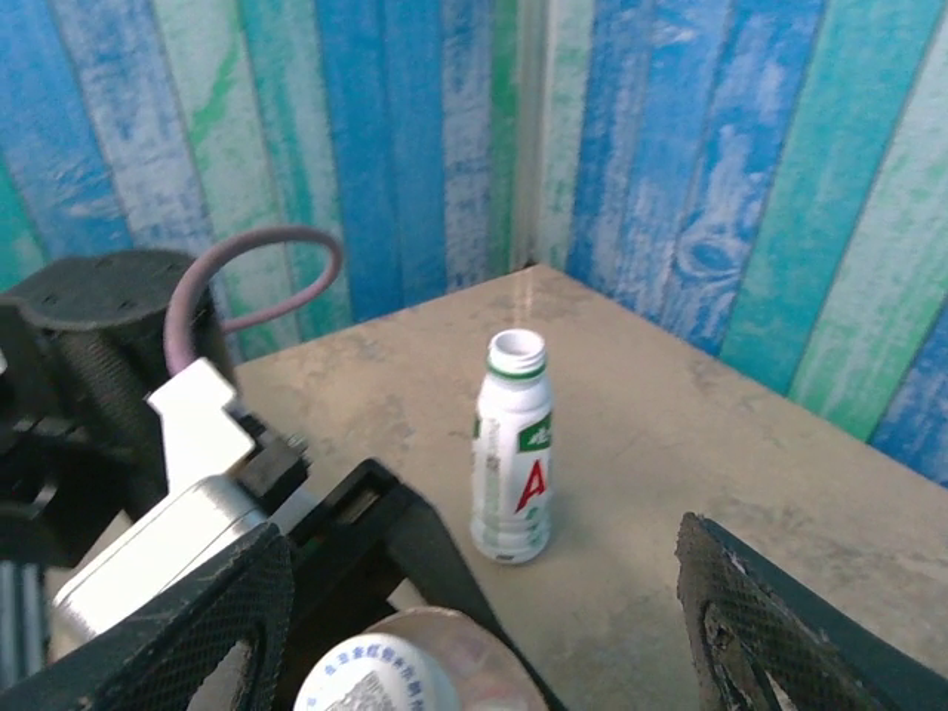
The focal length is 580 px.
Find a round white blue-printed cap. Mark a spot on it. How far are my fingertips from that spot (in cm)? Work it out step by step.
Where the fingertips would meet: at (483, 550), depth ~ 9.6 cm
Round white blue-printed cap: at (371, 670), depth ~ 10.9 cm
Forward = object depth - fingertip depth = 10.9 - 9.6 = 1.3 cm
Right of the fingertips ~ -2.1 cm
Down from the fingertips ~ 2.7 cm
Straight-line distance = sqrt(forward**2 + right**2 + down**2) = sqrt(1.3**2 + (-2.1)**2 + 2.7**2) = 3.7 cm
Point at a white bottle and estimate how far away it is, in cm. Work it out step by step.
Location: (514, 400)
Edge pixels: (473, 445), (550, 447)
Span in the image = sqrt((550 - 473)**2 + (447 - 445)**2) = 77 px
True span ~ 5.5 cm
Depth = focal length * true span / span in the image = 580 * 5.5 / 77 = 41.4 cm
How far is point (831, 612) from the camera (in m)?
0.063
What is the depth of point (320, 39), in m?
0.643
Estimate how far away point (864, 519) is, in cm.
51.2
